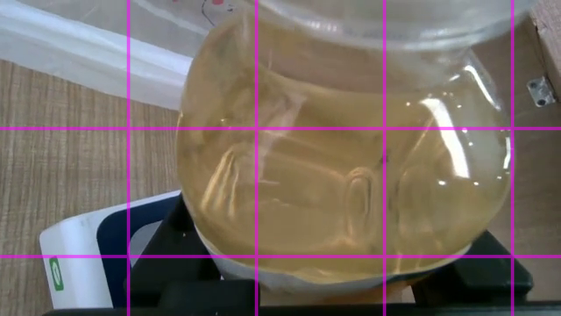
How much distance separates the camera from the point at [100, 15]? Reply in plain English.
The point at [100, 15] is at a depth of 24.0 cm.
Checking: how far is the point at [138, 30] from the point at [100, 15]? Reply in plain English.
The distance from the point at [138, 30] to the point at [100, 15] is 3.1 cm.
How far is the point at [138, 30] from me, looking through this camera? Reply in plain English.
The estimated depth of the point at [138, 30] from the camera is 25.9 cm.
